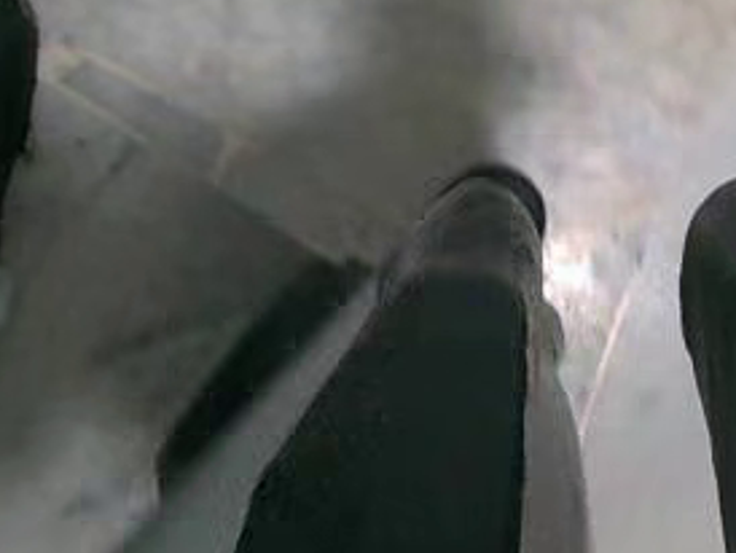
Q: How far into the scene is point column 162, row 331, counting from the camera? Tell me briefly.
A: From where the picture was taken, point column 162, row 331 is about 66.3 cm away.
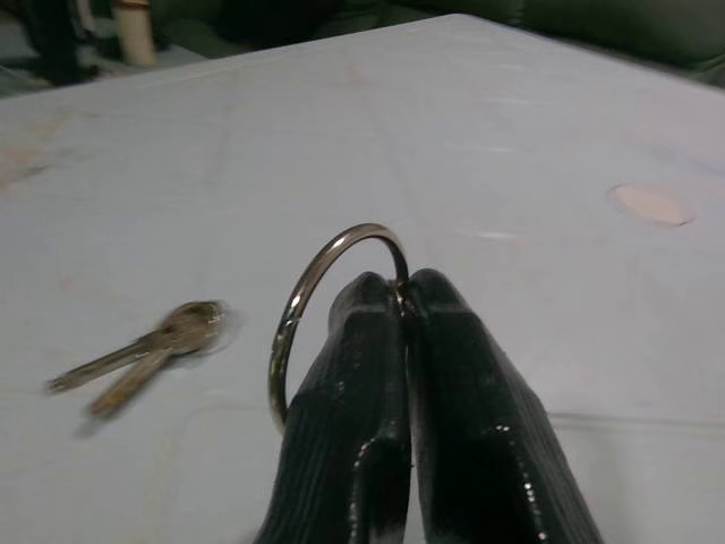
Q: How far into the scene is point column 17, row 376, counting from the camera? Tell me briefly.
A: From where the picture was taken, point column 17, row 376 is about 14.9 cm away.
